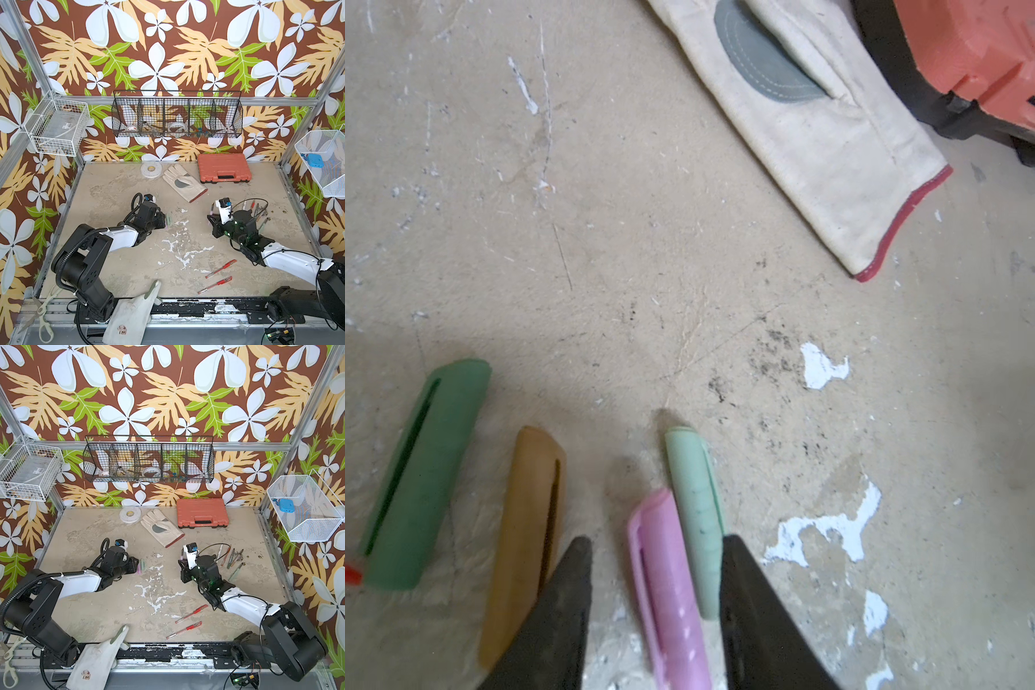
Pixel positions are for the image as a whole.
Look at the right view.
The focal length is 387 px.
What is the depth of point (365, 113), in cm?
13.2
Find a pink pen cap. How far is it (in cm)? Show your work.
Pixel: (665, 591)
Edges: (635, 600), (693, 587)
Apparent size = sqrt((693 - 635)^2 + (600 - 587)^2) = 59 px
Physical size: about 1.9 cm
Distance from the camera = focal length * physical size / apparent size = 387 * 1.9 / 59 = 12.5 cm
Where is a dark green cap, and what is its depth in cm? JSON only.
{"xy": [424, 472], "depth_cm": 10.3}
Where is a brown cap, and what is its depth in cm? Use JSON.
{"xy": [525, 538], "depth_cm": 10.9}
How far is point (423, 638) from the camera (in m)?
0.102
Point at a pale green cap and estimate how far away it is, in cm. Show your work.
Pixel: (695, 507)
Edges: (682, 527), (722, 517)
Apparent size = sqrt((722 - 682)^2 + (527 - 517)^2) = 41 px
Physical size: about 1.5 cm
Distance from the camera = focal length * physical size / apparent size = 387 * 1.5 / 41 = 14.2 cm
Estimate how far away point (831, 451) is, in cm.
17.3
